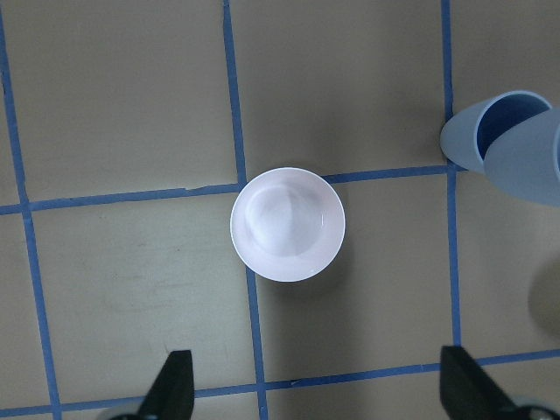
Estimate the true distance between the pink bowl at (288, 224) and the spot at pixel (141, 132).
192mm.
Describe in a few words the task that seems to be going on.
Tabletop handling of dishes
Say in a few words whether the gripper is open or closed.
It is open
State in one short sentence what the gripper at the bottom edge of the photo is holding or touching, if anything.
There is nothing between the visible gripper fingers.
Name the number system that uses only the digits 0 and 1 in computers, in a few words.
Binary
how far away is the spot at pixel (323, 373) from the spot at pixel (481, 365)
196mm.
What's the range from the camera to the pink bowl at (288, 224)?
463mm.
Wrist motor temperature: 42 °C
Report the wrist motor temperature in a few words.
42 °C
